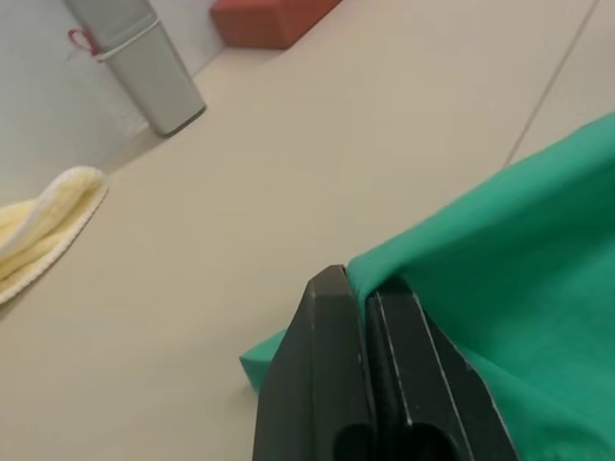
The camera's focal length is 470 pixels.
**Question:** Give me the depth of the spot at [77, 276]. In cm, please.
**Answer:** roughly 38.4 cm

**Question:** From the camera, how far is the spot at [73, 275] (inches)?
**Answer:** roughly 15.3 in

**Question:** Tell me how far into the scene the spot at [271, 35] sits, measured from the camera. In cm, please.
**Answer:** roughly 53.0 cm

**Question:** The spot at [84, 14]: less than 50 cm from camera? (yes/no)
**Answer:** yes

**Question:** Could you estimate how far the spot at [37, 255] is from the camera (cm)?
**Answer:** roughly 40.7 cm

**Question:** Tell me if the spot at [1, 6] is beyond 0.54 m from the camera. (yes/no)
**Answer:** no

